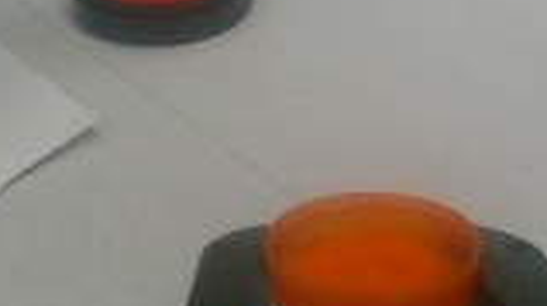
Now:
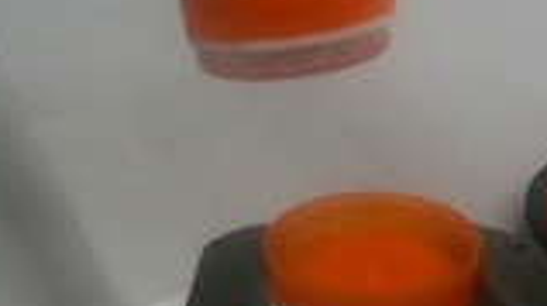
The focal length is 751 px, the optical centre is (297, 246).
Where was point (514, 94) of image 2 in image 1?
out of view
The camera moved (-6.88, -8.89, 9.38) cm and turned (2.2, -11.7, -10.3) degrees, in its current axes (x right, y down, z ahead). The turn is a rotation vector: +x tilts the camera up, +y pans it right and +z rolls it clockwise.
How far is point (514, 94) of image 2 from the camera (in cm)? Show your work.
Match in image 1: out of view, so can't triangulate
Estimated depth ≈ 25.7 cm
